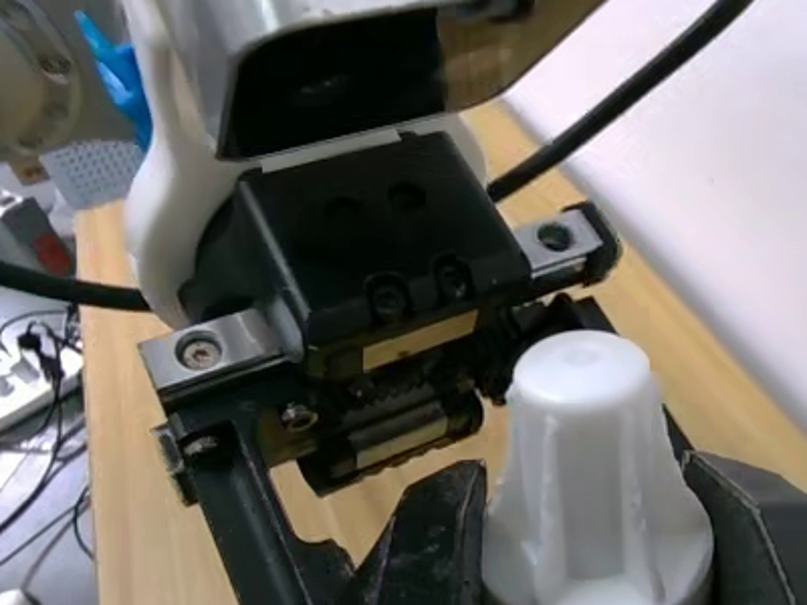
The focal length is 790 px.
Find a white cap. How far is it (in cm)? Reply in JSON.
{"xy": [598, 535], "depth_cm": 7.8}
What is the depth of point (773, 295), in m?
0.336
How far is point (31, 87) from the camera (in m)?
0.163
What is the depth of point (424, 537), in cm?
7.8
